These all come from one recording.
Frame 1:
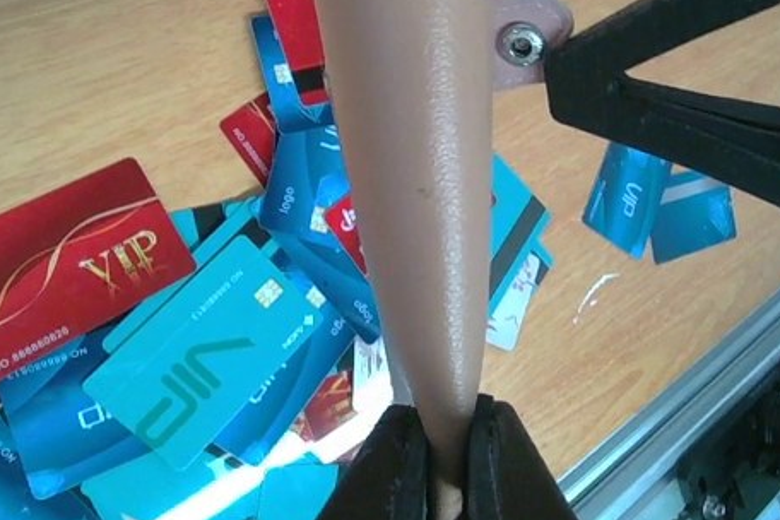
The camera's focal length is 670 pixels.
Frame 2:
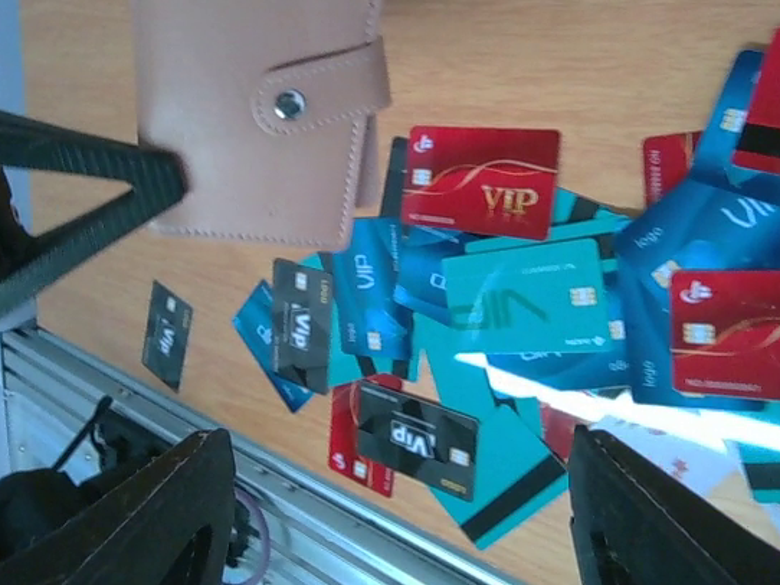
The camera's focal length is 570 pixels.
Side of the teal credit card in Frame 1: left.
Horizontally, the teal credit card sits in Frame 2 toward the right.
